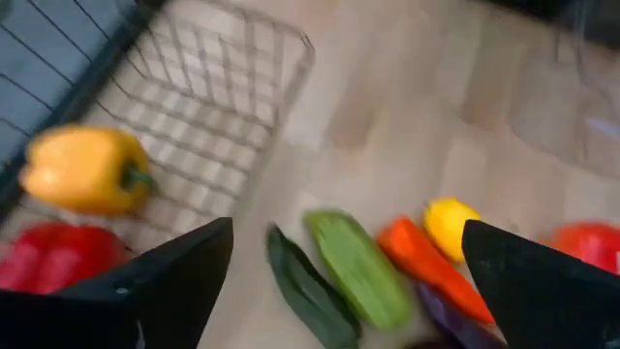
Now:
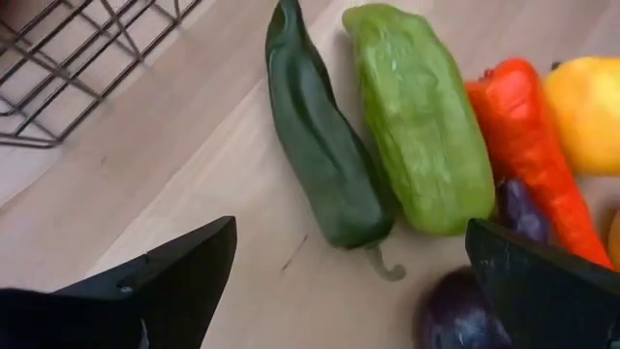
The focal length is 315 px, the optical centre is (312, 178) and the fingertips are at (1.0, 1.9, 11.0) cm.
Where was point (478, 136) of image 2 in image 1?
[389, 273]
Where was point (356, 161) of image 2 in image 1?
[332, 307]
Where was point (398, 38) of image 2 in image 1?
[332, 232]
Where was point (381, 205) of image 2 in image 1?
[351, 324]
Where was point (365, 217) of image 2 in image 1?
[345, 334]
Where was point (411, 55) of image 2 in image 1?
[341, 241]
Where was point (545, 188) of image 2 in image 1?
[439, 284]
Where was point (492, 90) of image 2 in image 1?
[391, 239]
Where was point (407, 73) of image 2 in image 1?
[341, 252]
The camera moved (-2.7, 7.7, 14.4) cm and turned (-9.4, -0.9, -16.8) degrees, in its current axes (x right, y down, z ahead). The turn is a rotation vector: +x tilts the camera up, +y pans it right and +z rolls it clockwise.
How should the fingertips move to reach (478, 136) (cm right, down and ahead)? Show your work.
Same point in image 1: (389, 273)
Lens distortion: small
Without the rotation = (389, 273) rotated by (9.4, 0.9, 16.8) degrees = (369, 238)
Parallax in x = 369 - 478 = -109 px
Pixels from centre = 369 - 312 = 57 px
Depth = (focal length · move right - pixels from centre · move ahead) / parallax = (315 · (-2.7) - 57 · 14.4) / (-109) = (-850.5 - 820.8) / (-109) = -1671.3 / (-109) = 15.3 cm
Right of the camera = (x - centre x) · depth / focal length = (478 - 312) · 15.3 / 315 = 8.1 cm
Down from the camera = (y - centre y) · depth / focal length = (136 - 178) · 15.3 / 315 = -2.0 cm
From the fingertips = (right, down, depth) - fingertips = (8.1, -2.0, 15.3) - (1.0, 1.9, 11.0) = (7.1, -3.9, 4.3) cm
If I closed now, would that point be between the fingertips? no
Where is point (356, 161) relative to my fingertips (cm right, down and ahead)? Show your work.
Same point in image 1: (332, 307)
Lens distortion: small
Without the rotation = (332, 307) rotated by (9.4, 0.9, 16.8) degrees = (307, 252)
Parallax in y = 252 - 161 = 91 px
Pixels from centre = 252 - 178 = 74 px
Depth = (focal length · move down - pixels from centre · move ahead) / parallax = (315 · 7.7 - 74 · 14.4) / 91 = (2425.5 - 1065.6) / 91 = 1359.9 / 91 = 14.9 cm
Right of the camera = (x - centre x) · depth / focal length = (356 - 312) · 14.9 / 315 = 2.1 cm
Down from the camera = (y - centre y) · depth / focal length = (161 - 178) · 14.9 / 315 = -0.8 cm
From the fingertips = (right, down, depth) - fingertips = (2.1, -0.8, 14.9) - (1.0, 1.9, 11.0) = (1.1, -2.7, 3.9) cm
If I closed now, would that point be between the fingertips? no
